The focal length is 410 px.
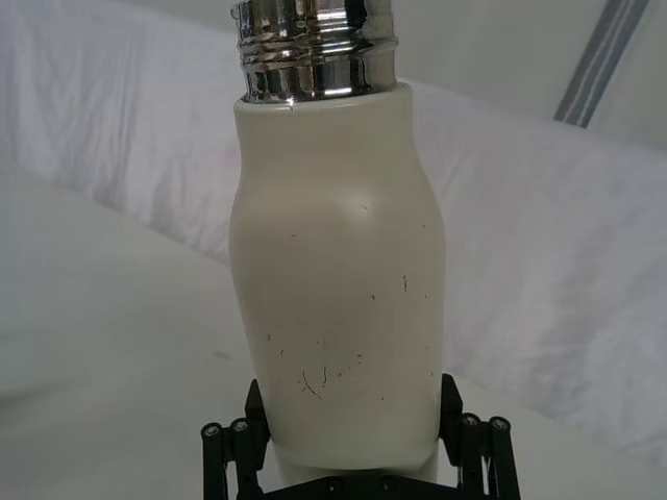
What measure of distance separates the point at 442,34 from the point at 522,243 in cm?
37.2

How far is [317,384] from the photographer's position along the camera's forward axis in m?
0.131

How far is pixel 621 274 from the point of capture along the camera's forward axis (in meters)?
0.464

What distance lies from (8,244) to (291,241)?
0.552 meters

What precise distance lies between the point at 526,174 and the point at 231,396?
40.0cm

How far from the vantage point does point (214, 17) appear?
702mm

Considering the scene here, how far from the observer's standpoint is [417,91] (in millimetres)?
503

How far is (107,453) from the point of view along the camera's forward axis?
29.0cm

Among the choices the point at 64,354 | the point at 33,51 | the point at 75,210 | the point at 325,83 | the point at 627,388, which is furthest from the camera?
the point at 33,51

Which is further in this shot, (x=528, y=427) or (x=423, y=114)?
(x=423, y=114)

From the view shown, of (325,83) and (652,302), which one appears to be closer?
(325,83)

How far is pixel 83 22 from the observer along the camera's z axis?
65.5cm

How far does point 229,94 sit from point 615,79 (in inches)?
21.99

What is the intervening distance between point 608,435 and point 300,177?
59.5 cm

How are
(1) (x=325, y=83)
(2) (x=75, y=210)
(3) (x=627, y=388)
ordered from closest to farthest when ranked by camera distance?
1. (1) (x=325, y=83)
2. (3) (x=627, y=388)
3. (2) (x=75, y=210)

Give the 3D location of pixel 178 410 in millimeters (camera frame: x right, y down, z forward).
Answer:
(-133, 130, 343)

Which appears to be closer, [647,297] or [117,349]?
[117,349]

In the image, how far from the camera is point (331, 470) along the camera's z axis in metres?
0.143

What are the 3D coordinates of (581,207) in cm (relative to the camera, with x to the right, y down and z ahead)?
(27.7, -5.6, 46.3)

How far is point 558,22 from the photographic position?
0.593 metres

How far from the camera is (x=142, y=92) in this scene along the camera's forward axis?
0.648 m

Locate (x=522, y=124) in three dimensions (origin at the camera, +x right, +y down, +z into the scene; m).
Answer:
(0.214, -0.153, 0.470)

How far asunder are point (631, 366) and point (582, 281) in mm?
118
